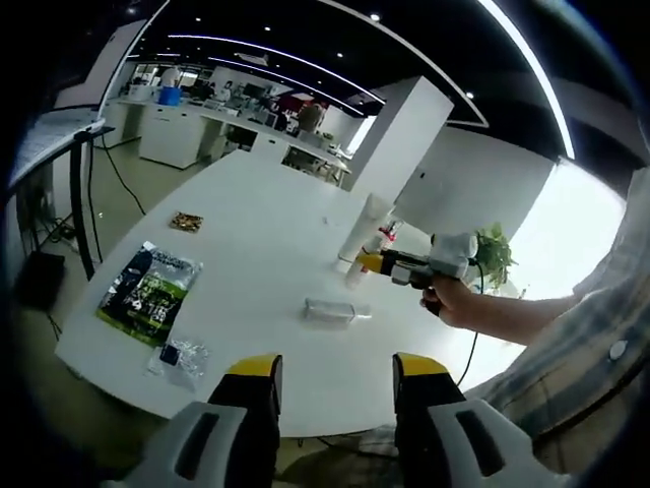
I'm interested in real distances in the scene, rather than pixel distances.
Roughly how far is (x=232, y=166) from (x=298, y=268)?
22.45 inches

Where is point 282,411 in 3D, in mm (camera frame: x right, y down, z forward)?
(-56, 168, 186)

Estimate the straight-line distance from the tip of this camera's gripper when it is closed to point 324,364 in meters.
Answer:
0.172

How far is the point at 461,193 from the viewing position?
259.4 centimetres

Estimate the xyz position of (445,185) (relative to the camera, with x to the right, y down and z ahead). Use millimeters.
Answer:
(1710, -1103, 2863)

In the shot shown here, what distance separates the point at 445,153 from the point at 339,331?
3.707 meters

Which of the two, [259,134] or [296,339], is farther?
[259,134]

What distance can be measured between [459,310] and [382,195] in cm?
279.0

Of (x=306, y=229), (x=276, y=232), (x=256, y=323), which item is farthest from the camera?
(x=306, y=229)

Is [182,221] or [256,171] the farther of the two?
[256,171]

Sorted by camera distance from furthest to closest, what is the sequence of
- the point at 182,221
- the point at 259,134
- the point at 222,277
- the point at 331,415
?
the point at 259,134 > the point at 182,221 > the point at 222,277 > the point at 331,415

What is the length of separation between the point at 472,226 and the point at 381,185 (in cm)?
136.6

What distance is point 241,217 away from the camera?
18.03 inches

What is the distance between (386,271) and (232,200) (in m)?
0.416

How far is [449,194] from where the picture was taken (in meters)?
2.773

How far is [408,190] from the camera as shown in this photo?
350.9cm

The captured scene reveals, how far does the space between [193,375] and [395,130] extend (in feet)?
9.618

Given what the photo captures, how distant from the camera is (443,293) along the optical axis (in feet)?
1.012

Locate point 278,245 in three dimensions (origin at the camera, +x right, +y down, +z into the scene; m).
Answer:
(-0.118, -0.025, 0.445)

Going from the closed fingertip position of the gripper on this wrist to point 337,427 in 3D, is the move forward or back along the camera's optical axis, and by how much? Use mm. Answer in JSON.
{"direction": "forward", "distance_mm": 71}

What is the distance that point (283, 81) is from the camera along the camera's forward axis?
4350 millimetres

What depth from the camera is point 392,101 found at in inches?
92.99

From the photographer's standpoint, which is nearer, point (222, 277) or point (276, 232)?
point (222, 277)

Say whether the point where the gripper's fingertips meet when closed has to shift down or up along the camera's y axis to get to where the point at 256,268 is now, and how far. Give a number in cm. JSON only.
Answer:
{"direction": "up", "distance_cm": 3.0}

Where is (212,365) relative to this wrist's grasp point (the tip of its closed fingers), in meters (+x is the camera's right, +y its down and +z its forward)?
(-0.132, 0.069, 0.064)

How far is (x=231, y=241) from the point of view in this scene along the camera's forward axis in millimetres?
373

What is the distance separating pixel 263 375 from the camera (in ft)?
0.255
